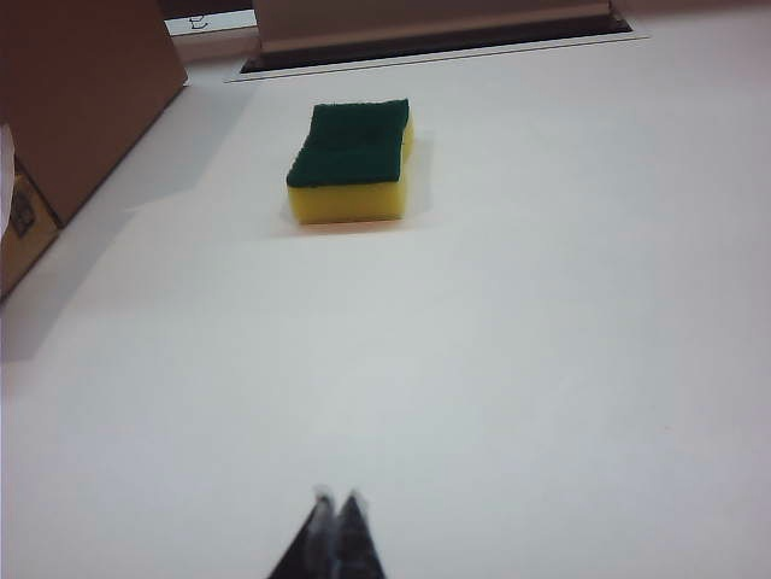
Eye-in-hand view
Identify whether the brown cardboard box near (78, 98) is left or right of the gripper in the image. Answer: Left
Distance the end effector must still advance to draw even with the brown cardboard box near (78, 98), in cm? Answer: 33.8 cm
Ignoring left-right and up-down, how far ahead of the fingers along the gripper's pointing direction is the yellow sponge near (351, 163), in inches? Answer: 10.5 in
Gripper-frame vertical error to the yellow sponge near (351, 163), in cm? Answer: 3.0 cm down
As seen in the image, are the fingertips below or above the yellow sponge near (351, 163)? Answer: Below
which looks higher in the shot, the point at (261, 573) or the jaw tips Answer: The jaw tips
